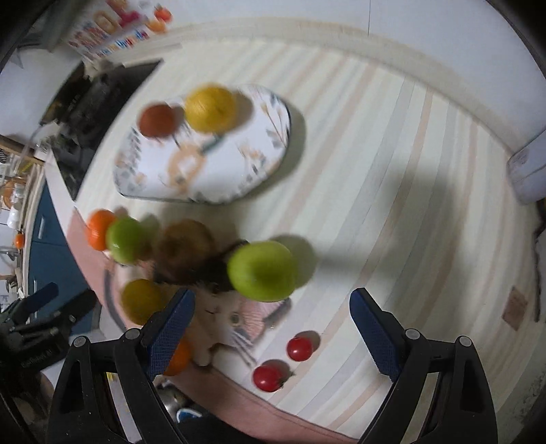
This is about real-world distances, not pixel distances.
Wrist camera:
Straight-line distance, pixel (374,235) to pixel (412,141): 5.1in.
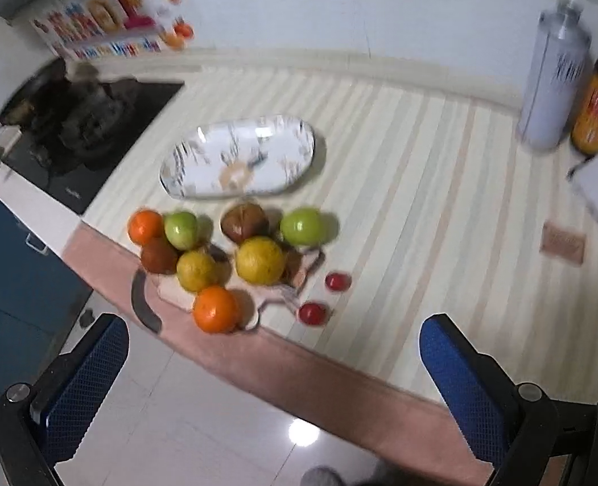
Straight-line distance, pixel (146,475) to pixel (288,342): 46.1in.
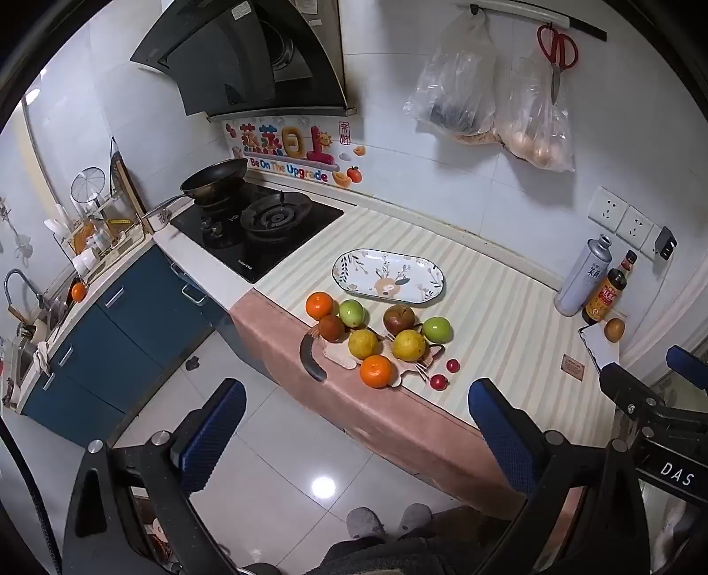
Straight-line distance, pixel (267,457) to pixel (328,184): 48.0in.
